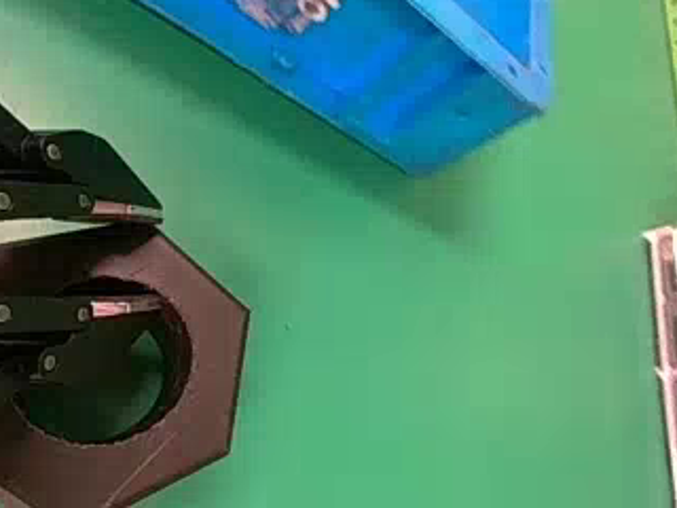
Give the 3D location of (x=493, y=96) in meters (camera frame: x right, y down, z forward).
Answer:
(0.082, -0.084, 0.241)

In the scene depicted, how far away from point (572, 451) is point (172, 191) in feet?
1.14

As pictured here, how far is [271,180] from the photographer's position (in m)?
0.26

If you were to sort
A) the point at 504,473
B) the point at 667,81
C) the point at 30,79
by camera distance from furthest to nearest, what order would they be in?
the point at 667,81 > the point at 504,473 > the point at 30,79

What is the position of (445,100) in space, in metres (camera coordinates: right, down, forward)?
(0.058, -0.084, 0.249)

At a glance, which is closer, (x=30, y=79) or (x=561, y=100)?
(x=30, y=79)

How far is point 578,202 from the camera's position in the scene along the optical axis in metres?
0.45

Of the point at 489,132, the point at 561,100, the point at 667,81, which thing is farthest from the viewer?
the point at 667,81

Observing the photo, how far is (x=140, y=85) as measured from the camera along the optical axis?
0.748 ft

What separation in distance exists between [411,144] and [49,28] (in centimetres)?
19.7

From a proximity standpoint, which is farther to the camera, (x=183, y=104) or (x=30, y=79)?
(x=183, y=104)

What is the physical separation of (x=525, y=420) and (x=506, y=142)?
0.23 metres

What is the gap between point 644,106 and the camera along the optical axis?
628 millimetres

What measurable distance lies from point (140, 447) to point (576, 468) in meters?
0.34

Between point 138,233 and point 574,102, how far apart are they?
1.663 ft

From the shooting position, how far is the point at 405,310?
0.948 ft

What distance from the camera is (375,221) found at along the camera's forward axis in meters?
0.29

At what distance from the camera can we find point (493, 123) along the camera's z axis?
0.26 meters

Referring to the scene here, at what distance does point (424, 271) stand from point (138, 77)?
20.2cm

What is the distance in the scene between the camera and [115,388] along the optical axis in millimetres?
191

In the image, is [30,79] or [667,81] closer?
[30,79]

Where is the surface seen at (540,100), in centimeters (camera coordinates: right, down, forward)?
(10.8, -8.2, 24.3)

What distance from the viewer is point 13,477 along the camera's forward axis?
0.12m
